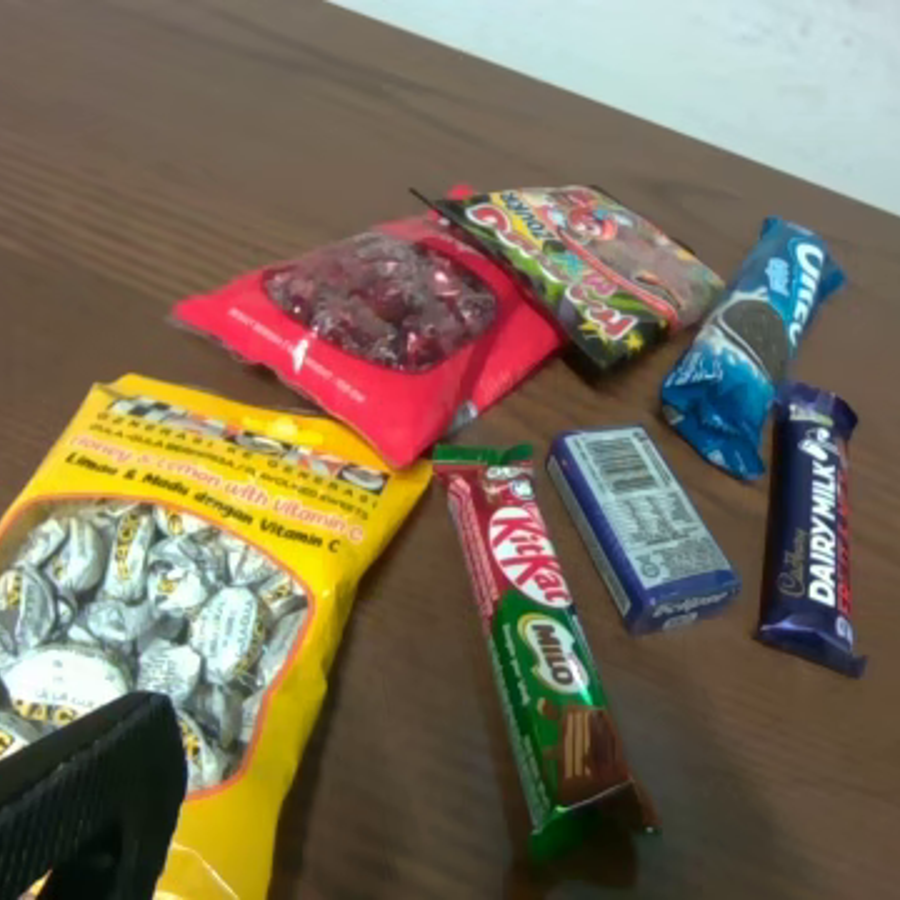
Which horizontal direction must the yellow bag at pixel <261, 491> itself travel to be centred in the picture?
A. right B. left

A.

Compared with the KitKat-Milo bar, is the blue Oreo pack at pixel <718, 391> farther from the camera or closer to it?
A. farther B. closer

A.

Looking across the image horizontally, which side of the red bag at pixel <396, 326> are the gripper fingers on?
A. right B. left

A.

